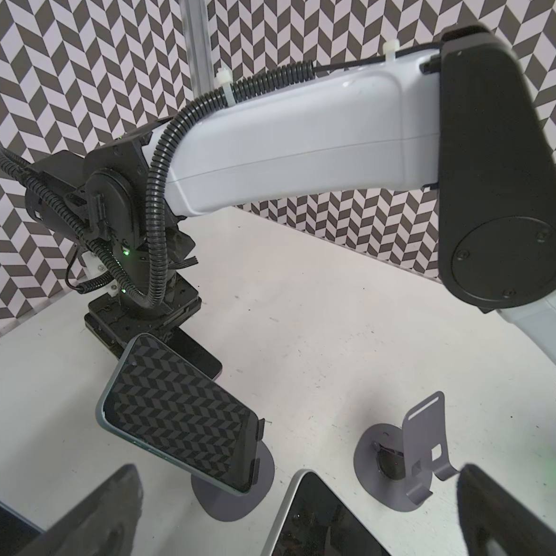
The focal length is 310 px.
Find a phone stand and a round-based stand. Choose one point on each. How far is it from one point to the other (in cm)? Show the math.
Phone stand: at (386, 446), depth ≈ 36.4 cm
Round-based stand: at (386, 488), depth ≈ 33.5 cm
Offset in the image plane ≈ 3.0 cm
Depth offset = 36.4 - 33.5 = 2.9 cm
Total distance = √(offset in the image plane² + depth offset²) = √(3.0² + 2.9²) = 4.2 cm
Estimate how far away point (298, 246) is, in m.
0.62
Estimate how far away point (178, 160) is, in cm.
21.3
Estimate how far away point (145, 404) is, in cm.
22.1
